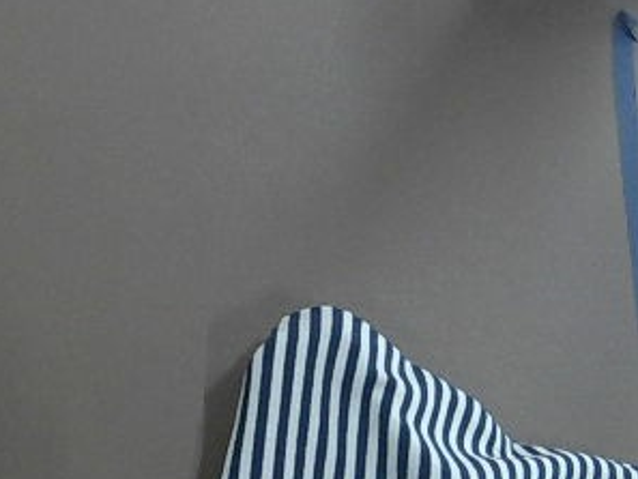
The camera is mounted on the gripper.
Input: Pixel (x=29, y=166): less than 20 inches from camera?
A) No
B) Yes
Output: B
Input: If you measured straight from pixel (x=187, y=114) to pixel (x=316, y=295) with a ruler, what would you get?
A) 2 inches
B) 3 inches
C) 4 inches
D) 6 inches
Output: B
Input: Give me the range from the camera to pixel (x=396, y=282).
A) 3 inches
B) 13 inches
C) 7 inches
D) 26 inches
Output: B
